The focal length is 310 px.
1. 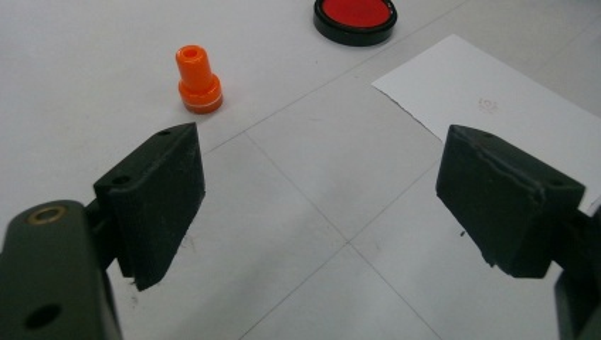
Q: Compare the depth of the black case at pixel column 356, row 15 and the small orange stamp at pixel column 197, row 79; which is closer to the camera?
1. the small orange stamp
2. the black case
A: 1.
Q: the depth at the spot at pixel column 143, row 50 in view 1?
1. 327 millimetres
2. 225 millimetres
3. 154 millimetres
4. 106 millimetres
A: 2.
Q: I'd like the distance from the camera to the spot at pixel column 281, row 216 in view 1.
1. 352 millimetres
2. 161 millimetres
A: 2.
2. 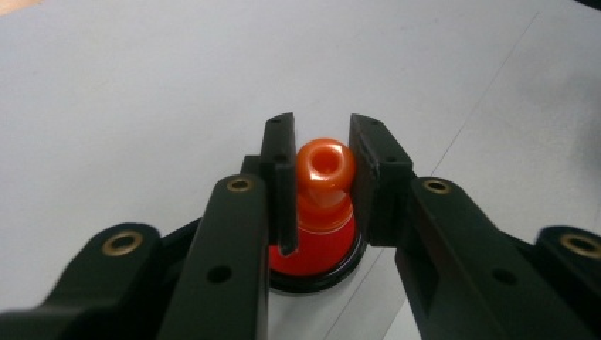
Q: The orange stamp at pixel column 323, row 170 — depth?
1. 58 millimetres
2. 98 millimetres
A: 2.
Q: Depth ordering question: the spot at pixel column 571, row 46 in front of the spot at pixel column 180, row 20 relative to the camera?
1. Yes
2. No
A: 2.
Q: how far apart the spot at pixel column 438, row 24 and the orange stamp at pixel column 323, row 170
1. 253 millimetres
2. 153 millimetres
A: 1.
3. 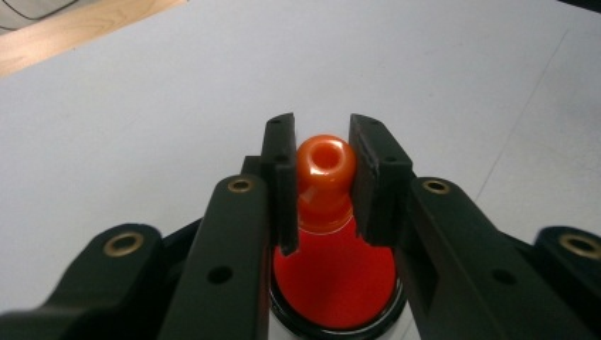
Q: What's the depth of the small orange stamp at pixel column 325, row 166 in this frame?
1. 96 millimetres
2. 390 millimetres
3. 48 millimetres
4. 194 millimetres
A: 1.
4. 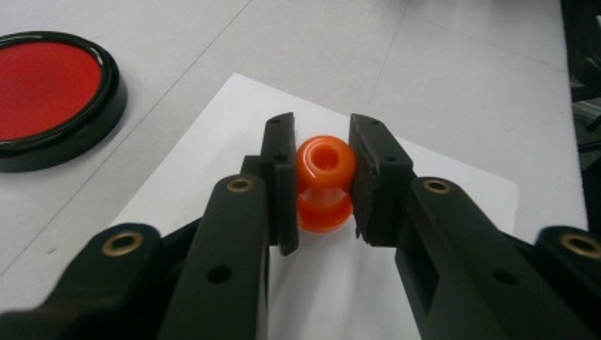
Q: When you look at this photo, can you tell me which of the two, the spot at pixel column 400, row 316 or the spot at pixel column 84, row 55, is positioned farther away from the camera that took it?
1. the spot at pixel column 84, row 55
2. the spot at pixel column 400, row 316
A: 1.
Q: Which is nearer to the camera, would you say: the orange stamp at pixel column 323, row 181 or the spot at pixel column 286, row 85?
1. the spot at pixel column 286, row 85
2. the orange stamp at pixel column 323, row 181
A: 2.
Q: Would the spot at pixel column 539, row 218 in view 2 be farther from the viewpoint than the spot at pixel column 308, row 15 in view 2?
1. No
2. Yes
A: 1.
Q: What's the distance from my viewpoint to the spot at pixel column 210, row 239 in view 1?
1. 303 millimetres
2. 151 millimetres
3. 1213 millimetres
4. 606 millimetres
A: 2.
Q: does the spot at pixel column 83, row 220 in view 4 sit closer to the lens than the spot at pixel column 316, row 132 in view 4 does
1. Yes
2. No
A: 1.
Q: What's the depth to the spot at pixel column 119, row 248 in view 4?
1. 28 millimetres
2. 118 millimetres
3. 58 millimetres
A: 3.
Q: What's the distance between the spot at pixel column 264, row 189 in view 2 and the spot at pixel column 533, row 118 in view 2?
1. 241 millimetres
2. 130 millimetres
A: 1.
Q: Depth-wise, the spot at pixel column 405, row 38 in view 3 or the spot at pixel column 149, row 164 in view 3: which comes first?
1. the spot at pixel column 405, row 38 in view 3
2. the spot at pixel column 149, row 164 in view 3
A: 2.
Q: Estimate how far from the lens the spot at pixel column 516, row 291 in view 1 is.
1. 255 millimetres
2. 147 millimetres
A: 2.
